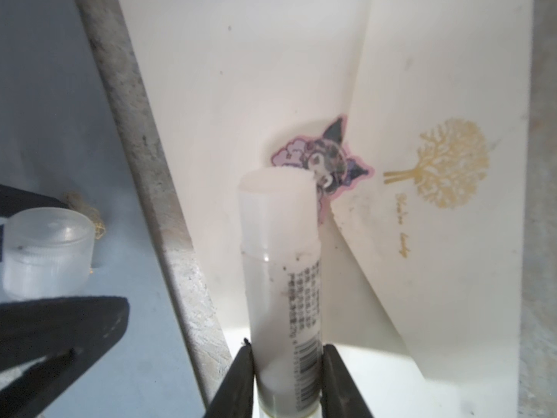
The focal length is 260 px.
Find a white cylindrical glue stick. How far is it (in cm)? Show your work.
Pixel: (296, 362)
Edges: (246, 296), (320, 292)
Size in pixels = √((320 - 246)² + (296 - 292)²) = 74 px
Physical size ≈ 2.3 cm
Depth = focal length · physical size / size in pixels = 260 · 2.3 / 74 = 8.1 cm
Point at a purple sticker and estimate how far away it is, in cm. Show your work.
Pixel: (322, 153)
Edges: (306, 136), (348, 189)
Size in pixels = √((348 - 306)² + (189 - 136)²) = 68 px
Physical size ≈ 2.1 cm
Depth = focal length · physical size / size in pixels = 260 · 2.1 / 68 = 8.0 cm
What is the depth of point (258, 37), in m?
0.077
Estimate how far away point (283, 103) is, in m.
0.081
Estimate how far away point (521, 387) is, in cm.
9.6
